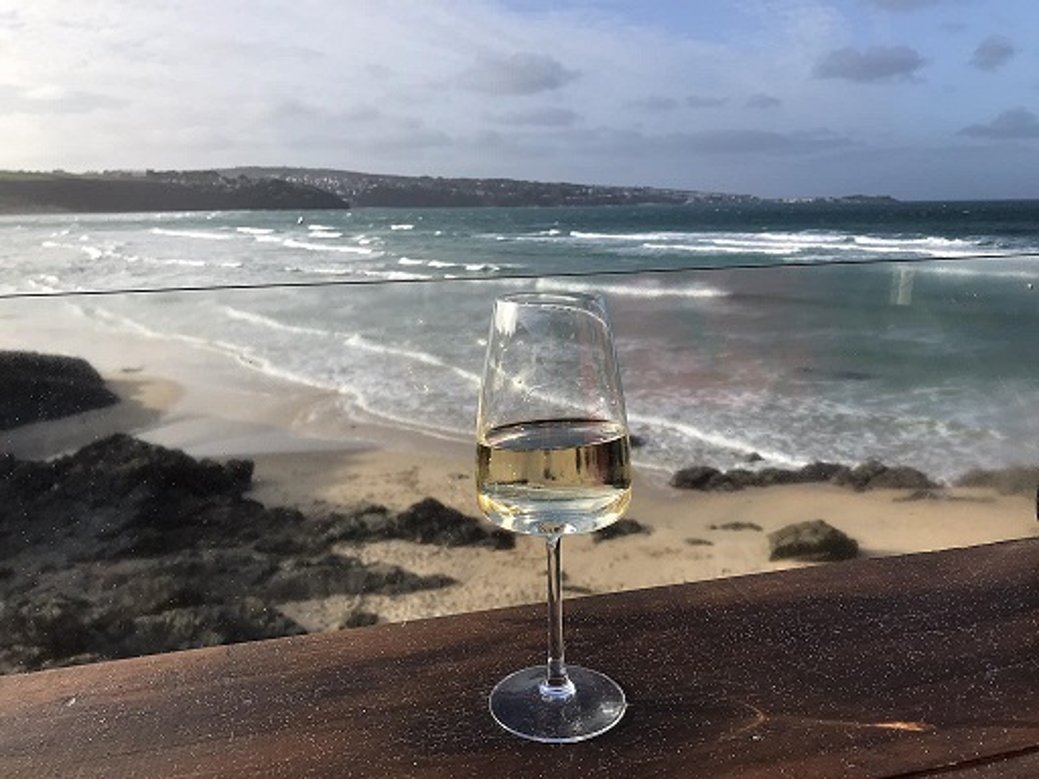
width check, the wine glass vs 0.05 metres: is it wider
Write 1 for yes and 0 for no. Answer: 1
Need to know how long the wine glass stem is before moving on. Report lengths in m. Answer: 0.082 metres.
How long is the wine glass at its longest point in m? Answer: 0.227 metres.
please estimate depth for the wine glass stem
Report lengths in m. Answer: 0.782 metres.
